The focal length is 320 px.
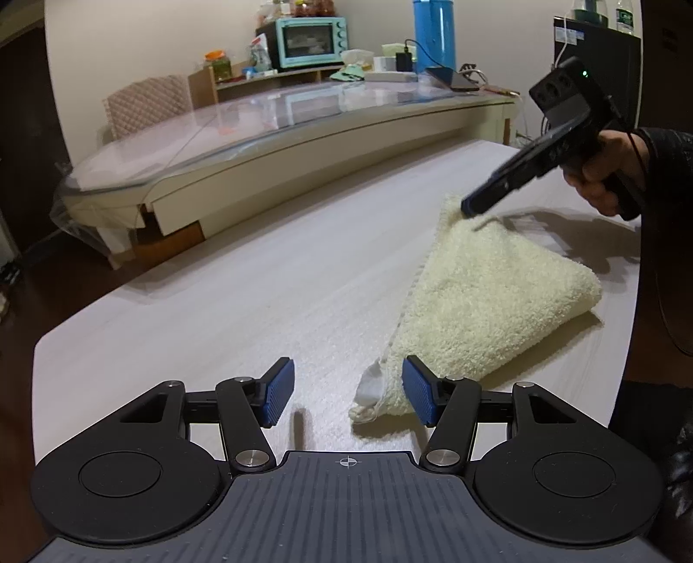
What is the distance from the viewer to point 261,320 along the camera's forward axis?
23.4 centimetres

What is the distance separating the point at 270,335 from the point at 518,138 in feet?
3.239

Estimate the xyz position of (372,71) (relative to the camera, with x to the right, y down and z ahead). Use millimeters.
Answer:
(87, -717, 904)

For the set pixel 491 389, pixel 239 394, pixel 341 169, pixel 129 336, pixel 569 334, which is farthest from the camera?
pixel 341 169

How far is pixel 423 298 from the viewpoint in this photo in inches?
8.15

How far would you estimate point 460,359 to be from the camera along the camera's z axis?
0.535 feet

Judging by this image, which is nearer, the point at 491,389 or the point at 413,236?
the point at 491,389

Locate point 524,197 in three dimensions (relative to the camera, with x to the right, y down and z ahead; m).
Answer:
(0.233, -0.118, 0.368)

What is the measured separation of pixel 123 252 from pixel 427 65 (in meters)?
0.912

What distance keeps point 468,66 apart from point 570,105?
0.767 metres

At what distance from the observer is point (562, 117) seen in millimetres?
244

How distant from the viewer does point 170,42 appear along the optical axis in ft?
3.614

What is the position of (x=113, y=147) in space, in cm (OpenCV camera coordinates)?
(-55.7, -33.5, 57.1)

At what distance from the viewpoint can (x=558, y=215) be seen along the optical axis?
32.7cm

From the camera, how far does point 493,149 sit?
1.733 ft

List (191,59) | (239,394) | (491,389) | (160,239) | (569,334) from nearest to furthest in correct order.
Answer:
(239,394) < (491,389) < (569,334) < (160,239) < (191,59)

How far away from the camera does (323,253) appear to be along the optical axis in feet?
0.972

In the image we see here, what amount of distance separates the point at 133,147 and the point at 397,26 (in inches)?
56.49

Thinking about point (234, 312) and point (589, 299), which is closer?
point (589, 299)

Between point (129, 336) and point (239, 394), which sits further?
point (129, 336)

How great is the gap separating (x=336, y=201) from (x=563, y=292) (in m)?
0.277

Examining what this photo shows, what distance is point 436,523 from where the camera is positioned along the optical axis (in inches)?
1.62
